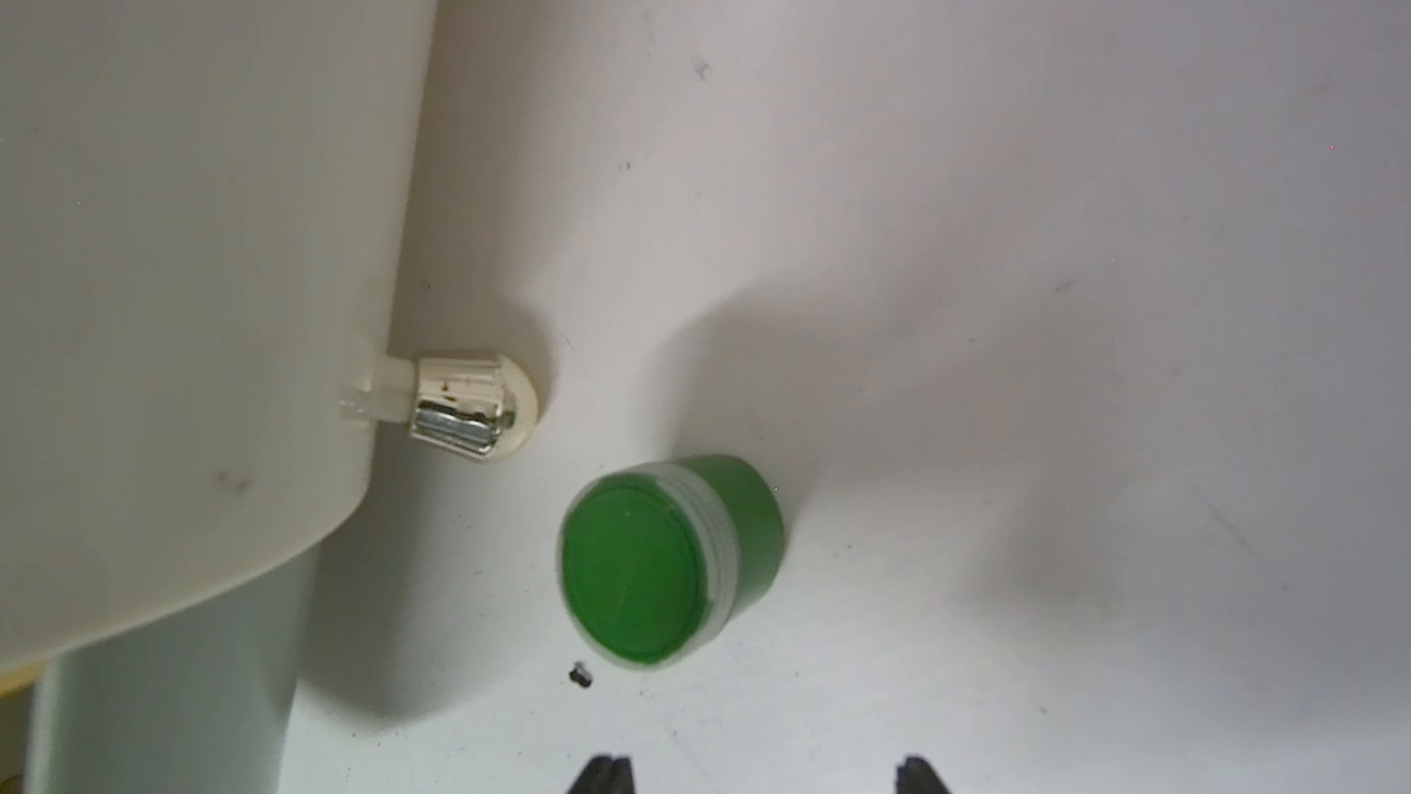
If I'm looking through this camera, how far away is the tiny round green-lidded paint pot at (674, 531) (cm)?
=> 10.5
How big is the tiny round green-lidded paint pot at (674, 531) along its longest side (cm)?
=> 4.3
